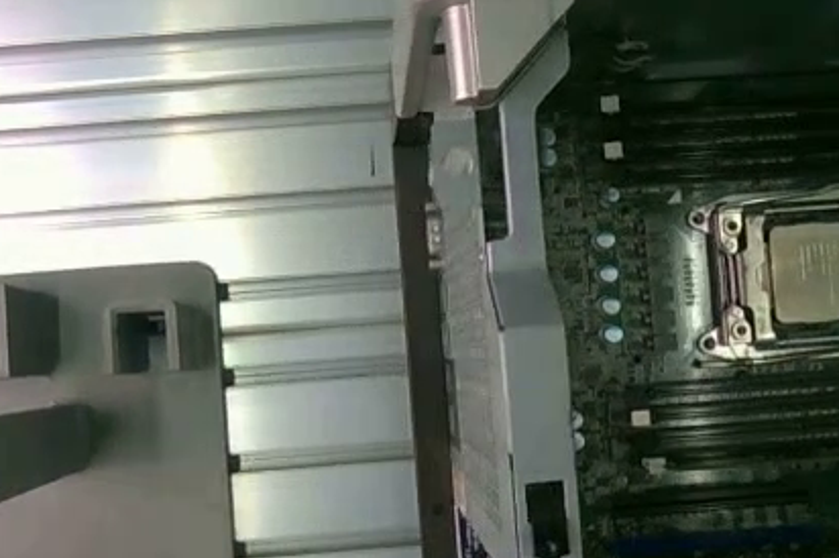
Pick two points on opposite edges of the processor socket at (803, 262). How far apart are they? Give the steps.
Actual size: about 7.3 cm
Opposite edges: (798, 192), (811, 354)
Size in pixels = sqrt((811 - 798)^2 + (354 - 192)^2) = 163 px
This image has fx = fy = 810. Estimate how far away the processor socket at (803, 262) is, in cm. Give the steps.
Depth = focal length * actual size / size in pixels = 810 * 7.3 / 163 = 36.3 cm
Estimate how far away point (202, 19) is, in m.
0.378
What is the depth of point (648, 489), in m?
0.353
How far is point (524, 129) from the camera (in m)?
0.224
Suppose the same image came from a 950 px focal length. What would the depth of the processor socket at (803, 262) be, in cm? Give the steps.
Depth = focal length * actual size / size in pixels = 950 * 7.3 / 163 = 42.5 cm
